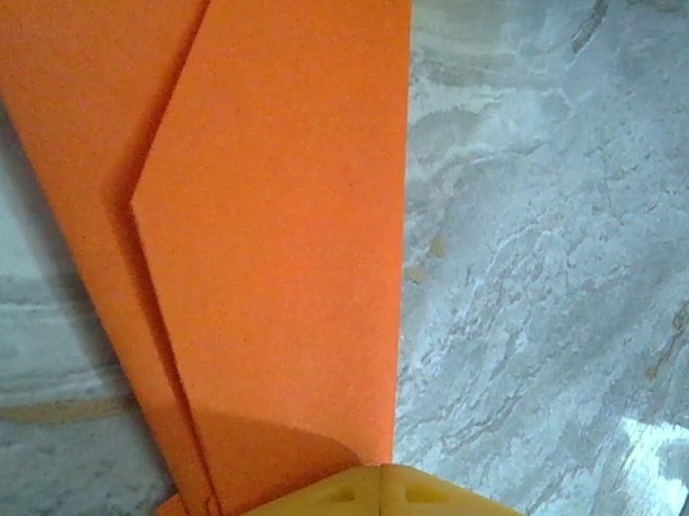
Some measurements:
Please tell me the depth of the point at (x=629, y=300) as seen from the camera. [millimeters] 169 mm.
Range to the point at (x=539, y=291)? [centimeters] 13 cm.
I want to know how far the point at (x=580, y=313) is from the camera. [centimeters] 15 cm.
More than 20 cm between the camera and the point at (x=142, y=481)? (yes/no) No.
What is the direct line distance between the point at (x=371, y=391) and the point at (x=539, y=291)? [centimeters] 6 cm.
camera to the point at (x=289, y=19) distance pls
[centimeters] 7 cm.
